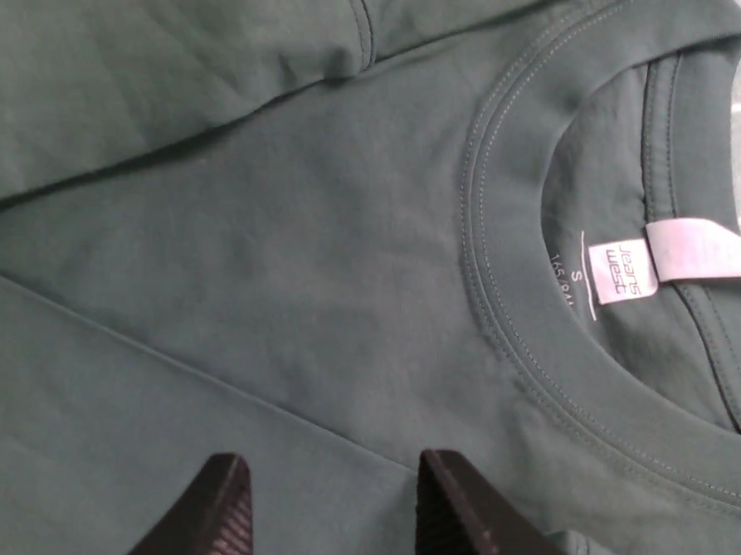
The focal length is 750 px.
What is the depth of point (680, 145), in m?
0.264
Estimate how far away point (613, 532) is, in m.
0.243
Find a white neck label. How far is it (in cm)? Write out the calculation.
Pixel: (689, 250)
Opposite edges: (692, 218), (700, 278)
Apparent size = √((700 − 692)² + (278 − 218)²) = 61 px
Real size ≈ 2.1 cm
Distance = focal length × real size ÷ apparent size = 750 × 2.1 ÷ 61 = 25.8 cm
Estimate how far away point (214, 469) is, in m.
0.107
